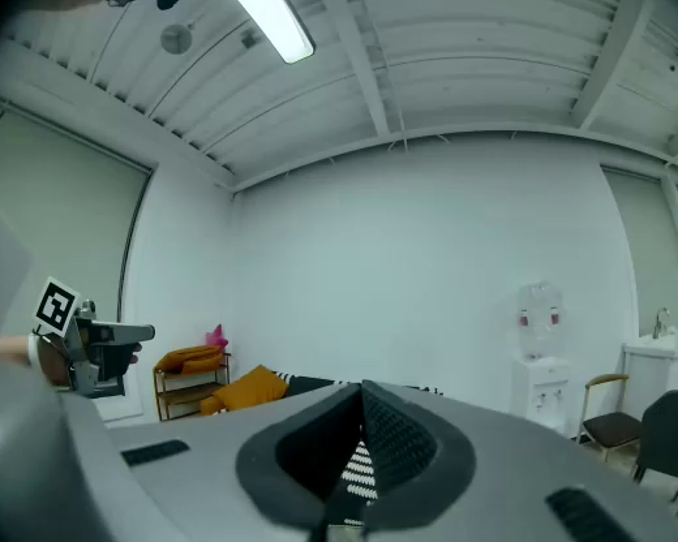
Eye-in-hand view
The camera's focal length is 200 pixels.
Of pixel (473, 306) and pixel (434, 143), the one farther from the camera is pixel (434, 143).
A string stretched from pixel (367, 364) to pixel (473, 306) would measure 0.87 m.
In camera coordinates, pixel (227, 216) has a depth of 2.23 m.
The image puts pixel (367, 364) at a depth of 1.35 m.
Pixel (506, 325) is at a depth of 1.02 m.
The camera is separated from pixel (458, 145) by 1.40 m.
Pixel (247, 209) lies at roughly 2.28 m from the camera.
